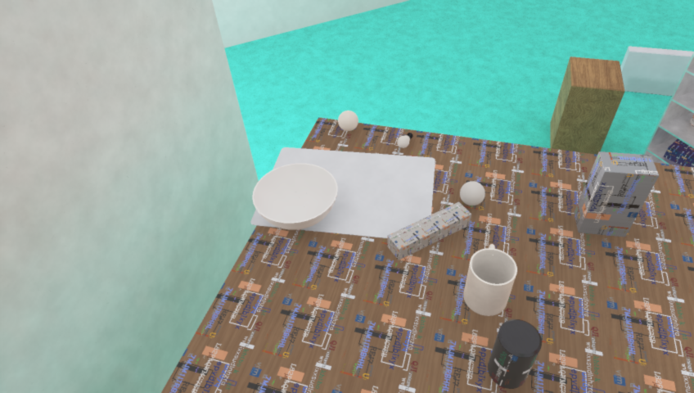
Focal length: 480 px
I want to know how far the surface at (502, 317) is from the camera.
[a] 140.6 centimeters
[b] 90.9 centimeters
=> b
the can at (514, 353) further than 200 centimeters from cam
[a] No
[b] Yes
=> a
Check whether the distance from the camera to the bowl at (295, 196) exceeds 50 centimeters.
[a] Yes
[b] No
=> a
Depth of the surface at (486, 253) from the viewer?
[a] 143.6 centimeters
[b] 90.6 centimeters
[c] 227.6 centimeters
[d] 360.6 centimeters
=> b
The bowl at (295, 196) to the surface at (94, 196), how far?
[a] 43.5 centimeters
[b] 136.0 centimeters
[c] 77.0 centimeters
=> a
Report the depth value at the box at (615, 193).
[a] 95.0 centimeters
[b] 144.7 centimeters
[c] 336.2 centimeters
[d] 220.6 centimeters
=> a
